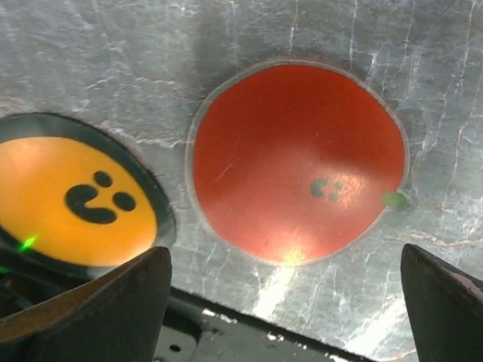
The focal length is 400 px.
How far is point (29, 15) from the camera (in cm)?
12.7
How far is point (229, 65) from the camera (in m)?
0.131
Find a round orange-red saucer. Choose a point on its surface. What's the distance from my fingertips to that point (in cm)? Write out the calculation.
Where the fingertips would meet: pixel (283, 256), depth ≈ 14.9 cm
Round orange-red saucer: pixel (298, 163), depth ≈ 14.8 cm
Forward = object depth - fingertip depth = 14.8 - 14.9 = -0.1 cm
Right of the fingertips ≈ 0.6 cm
Down from the fingertips ≈ -3.4 cm
Total distance = sqrt(forward^2 + right^2 + down^2) = sqrt((-0.1)^2 + 0.6^2 + (-3.4)^2) = 3.5 cm
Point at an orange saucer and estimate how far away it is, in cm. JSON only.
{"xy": [66, 200], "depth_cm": 16.7}
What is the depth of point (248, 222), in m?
0.166
